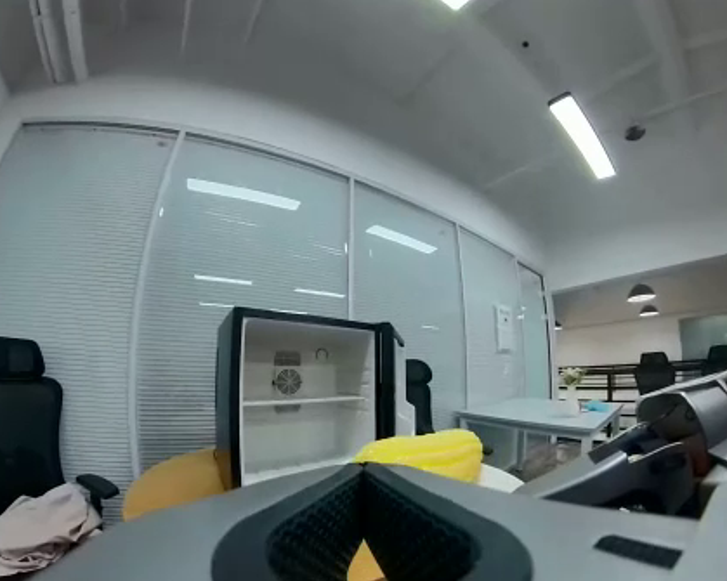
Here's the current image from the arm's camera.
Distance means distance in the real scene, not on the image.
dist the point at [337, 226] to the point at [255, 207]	0.48 m
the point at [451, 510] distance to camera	0.06 m
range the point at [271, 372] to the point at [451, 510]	0.75 m
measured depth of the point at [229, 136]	1.33 m
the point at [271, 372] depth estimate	0.72 m
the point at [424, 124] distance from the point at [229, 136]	1.91 m
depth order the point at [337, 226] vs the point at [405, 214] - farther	The point at [405, 214]
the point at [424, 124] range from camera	2.45 m
